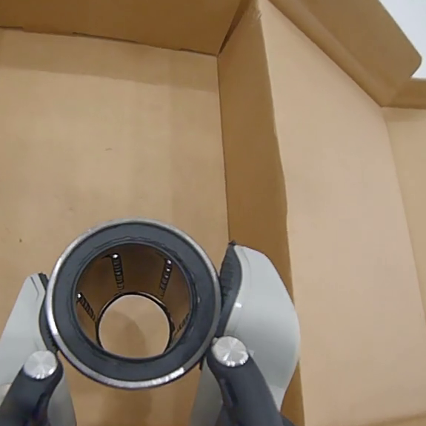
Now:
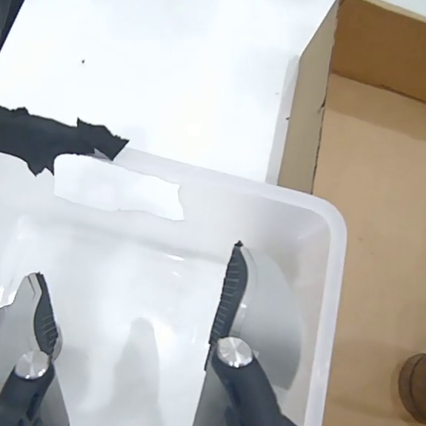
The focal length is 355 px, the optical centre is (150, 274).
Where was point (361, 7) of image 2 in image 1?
out of view
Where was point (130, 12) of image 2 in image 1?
out of view
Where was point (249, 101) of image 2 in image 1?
out of view
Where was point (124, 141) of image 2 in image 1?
out of view
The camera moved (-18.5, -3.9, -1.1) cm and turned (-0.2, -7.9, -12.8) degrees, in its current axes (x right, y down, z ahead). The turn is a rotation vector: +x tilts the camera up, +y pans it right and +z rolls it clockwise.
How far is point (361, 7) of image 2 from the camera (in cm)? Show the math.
In image 1: out of view, so can't triangulate
Depth ≈ 24.5 cm
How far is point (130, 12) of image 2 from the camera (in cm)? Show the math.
In image 1: out of view, so can't triangulate
Depth ≈ 30.4 cm
